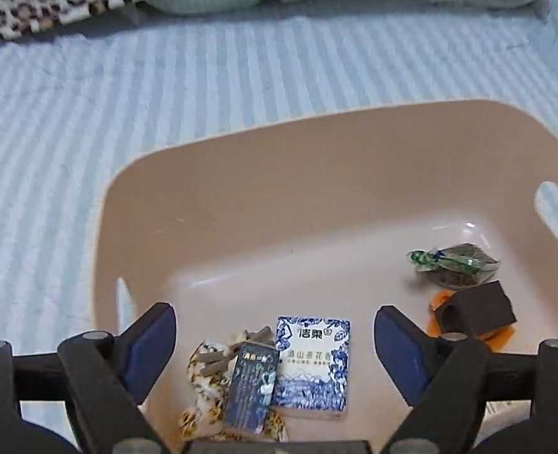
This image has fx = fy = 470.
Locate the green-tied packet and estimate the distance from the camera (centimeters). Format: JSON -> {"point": [453, 264], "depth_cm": 29.7}
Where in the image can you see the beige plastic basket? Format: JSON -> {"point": [276, 141]}
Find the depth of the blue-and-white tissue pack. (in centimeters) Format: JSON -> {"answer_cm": 27.2}
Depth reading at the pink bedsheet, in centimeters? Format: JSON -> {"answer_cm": null}
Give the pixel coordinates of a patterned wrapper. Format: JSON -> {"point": [207, 387]}
